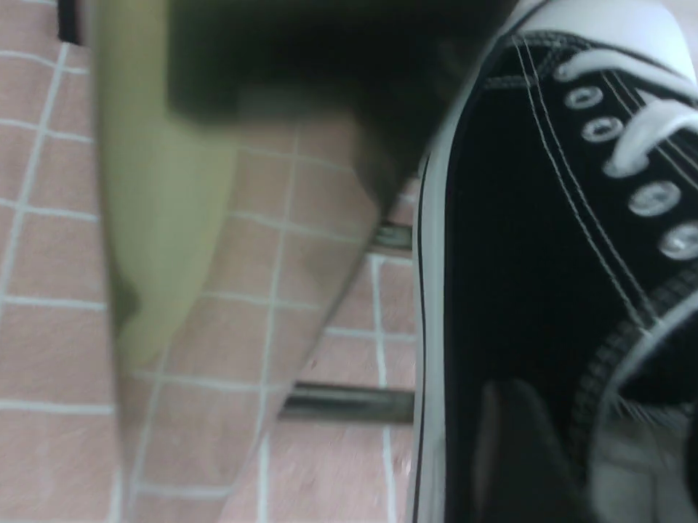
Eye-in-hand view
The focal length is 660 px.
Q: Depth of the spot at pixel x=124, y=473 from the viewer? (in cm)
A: About 23.0 cm
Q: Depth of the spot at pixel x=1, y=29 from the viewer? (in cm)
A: About 31.3 cm
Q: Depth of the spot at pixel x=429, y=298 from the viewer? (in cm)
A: About 19.0 cm
